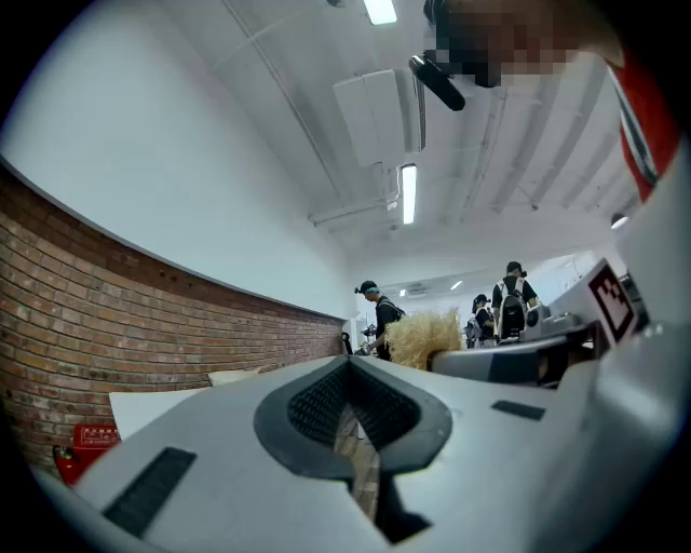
is the spot at (447, 243) nearer to camera compared to the spot at (387, 192) No.
Where along the depth axis is the spot at (373, 153), counting from the camera in m? Just the number. 1.47
Can you tell how much farther the camera is from the spot at (486, 273) than from the spot at (249, 238) in m? Just the number. 2.17
How much deeper does the spot at (417, 244) sit in the image than the spot at (348, 180) in m? Just the number. 1.38
Next, the distance between the spot at (348, 180) and the spot at (417, 244). Answer in m. Just the number. 2.34
What distance separates the spot at (486, 273) from the spot at (249, 238) in m? Just the number. 4.92
